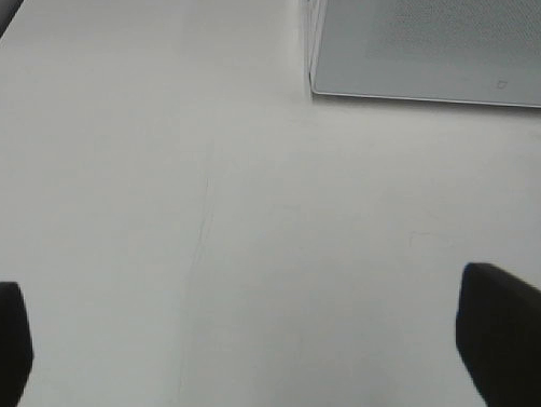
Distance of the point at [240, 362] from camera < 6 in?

no

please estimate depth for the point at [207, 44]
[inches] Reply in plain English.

From where the picture was taken, the point at [207, 44] is about 24.2 in away.

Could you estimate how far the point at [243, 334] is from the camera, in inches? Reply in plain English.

From where the picture was taken, the point at [243, 334] is about 15.4 in away.

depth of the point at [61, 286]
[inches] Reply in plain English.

The point at [61, 286] lies at roughly 16.1 in from the camera.

